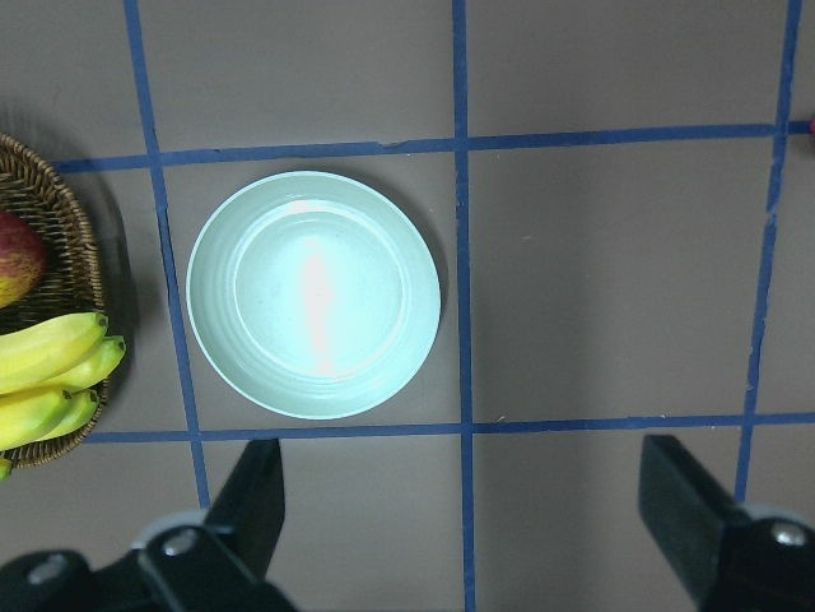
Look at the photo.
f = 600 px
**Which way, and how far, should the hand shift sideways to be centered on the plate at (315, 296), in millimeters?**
101 millimeters to the left

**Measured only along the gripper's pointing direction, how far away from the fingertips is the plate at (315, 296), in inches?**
12.6 inches

